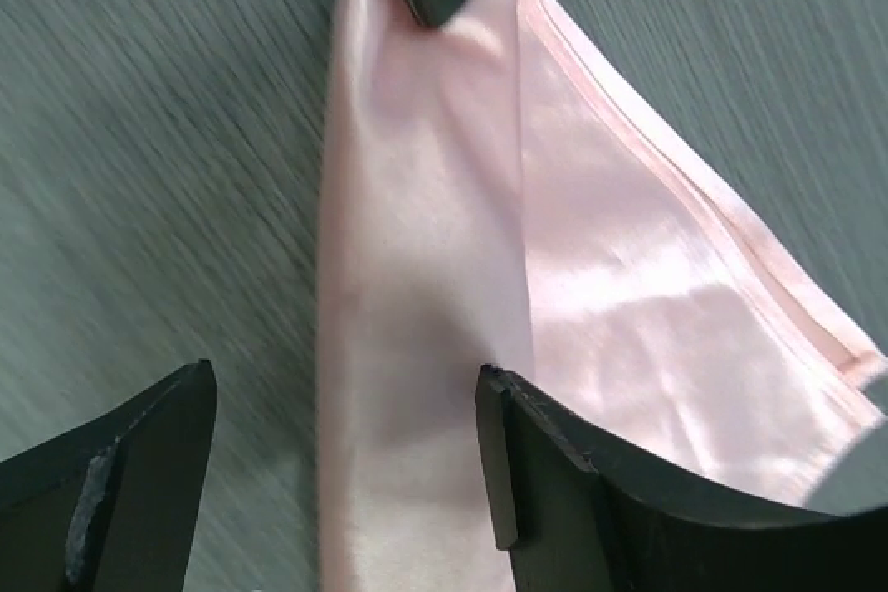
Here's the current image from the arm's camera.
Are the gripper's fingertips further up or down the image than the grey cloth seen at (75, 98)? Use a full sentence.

The gripper's fingertips are further down in the image.

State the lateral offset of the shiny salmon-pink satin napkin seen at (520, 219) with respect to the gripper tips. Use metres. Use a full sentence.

Seen from the wrist camera, the shiny salmon-pink satin napkin seen at (520, 219) is offset from the fingertips by 0.048 m to the right.

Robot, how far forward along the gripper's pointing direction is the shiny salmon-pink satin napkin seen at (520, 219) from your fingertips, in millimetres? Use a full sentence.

Moving straight along its axis, the tool tip reaches the level of the shiny salmon-pink satin napkin seen at (520, 219) after 56 mm.

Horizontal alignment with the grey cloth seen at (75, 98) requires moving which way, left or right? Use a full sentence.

The grey cloth seen at (75, 98) lies to the gripper's left.

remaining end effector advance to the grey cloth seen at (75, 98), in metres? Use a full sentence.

Ignoring sideways offset, the grey cloth seen at (75, 98) is ahead of the fingertips along the tool axis by 0.058 m.

